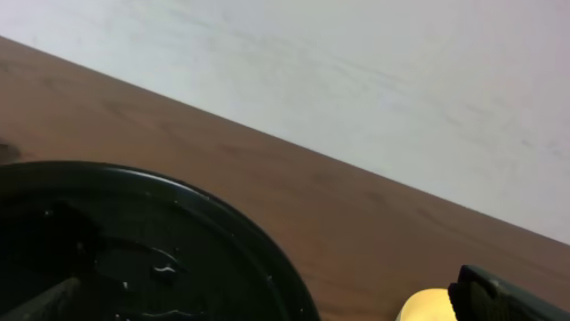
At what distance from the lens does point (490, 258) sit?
0.501 m

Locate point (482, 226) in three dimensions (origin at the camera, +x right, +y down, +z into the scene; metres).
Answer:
(0.300, 0.101, 0.580)

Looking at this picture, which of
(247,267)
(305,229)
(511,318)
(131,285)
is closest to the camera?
(511,318)

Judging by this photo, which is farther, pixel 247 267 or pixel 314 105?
pixel 314 105

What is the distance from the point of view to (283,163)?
0.547 metres

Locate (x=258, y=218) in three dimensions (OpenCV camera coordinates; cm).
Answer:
(-3.0, 6.5, 41.4)

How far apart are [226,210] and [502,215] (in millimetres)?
486

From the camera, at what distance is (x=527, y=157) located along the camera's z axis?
585 millimetres

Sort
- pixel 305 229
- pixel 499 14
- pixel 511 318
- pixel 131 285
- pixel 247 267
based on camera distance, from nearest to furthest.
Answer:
pixel 511 318
pixel 131 285
pixel 247 267
pixel 305 229
pixel 499 14

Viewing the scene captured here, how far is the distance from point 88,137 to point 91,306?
0.827ft

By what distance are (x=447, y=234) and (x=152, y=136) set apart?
42.7cm

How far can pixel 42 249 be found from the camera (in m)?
0.282

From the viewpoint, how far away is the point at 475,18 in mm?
518

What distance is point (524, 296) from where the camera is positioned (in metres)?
0.076

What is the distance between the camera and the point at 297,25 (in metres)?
0.543

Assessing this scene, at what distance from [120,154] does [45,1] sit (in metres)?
0.363

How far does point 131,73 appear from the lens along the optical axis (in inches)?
24.33

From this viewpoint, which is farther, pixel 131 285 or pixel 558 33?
pixel 558 33

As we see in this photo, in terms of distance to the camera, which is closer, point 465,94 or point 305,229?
point 305,229

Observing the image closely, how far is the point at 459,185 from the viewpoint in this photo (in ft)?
2.023

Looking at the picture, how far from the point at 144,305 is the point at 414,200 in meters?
0.439

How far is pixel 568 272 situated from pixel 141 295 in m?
0.574

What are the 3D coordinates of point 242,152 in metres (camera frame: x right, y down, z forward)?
(-0.062, -0.012, 0.539)
